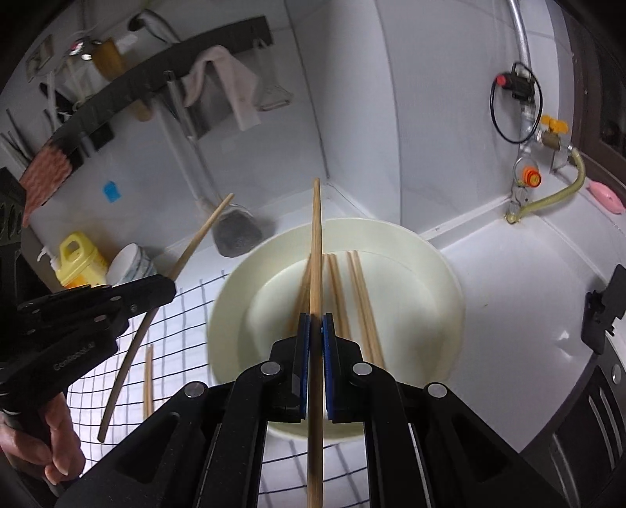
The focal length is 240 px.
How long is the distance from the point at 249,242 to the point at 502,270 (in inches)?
18.05

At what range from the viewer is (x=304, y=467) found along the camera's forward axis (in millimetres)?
191

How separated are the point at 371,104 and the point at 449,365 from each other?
0.30 m

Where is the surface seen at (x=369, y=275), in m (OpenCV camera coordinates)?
(0.077, 0.013, 0.330)

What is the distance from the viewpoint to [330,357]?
0.282ft

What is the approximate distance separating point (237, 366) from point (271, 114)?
43.5 centimetres

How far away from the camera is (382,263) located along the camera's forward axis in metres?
0.34

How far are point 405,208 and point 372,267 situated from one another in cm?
9.7

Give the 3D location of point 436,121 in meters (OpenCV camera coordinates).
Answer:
(0.148, -0.177, 0.226)

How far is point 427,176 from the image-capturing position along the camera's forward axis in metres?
0.28

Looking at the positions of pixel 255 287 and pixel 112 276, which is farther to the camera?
pixel 112 276

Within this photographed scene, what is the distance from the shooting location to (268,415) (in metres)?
0.06

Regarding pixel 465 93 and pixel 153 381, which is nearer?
pixel 465 93

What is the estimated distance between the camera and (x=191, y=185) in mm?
414

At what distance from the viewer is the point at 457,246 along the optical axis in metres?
0.36

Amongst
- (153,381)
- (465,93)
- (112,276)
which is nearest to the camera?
(465,93)

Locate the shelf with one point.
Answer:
[117, 102]

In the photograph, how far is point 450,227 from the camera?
1.124 feet
